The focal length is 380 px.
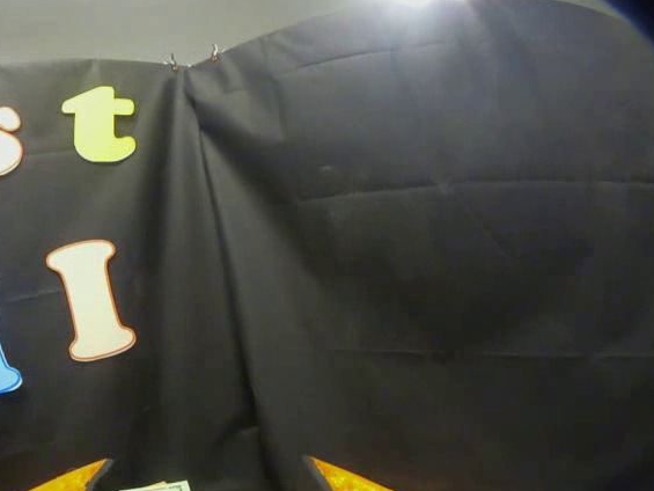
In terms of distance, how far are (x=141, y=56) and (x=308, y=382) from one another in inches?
51.00

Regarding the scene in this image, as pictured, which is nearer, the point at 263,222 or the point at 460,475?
the point at 460,475

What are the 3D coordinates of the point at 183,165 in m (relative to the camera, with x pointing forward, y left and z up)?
(0.948, 0.377, 0.265)

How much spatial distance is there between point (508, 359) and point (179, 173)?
92.4 cm

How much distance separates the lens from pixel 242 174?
36.74 inches

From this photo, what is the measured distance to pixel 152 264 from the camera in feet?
2.799

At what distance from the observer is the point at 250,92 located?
3.099 ft

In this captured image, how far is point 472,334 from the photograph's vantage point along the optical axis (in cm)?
65.2

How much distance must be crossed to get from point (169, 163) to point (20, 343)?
66.7cm

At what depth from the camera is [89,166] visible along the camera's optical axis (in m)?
0.805

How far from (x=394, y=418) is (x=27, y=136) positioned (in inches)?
46.10

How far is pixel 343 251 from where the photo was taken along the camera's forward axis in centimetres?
79.3

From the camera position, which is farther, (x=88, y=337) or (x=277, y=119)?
(x=277, y=119)

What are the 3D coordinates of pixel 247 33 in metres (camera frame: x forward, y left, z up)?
(1.070, 0.188, 0.843)

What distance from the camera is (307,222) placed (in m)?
0.839

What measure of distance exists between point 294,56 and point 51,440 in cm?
126.4

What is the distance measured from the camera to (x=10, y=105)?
0.664m

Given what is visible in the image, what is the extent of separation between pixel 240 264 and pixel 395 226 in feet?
1.260

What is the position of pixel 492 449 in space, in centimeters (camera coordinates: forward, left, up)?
(58.9, -37.3, -41.6)

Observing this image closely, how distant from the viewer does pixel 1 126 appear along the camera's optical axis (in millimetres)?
634
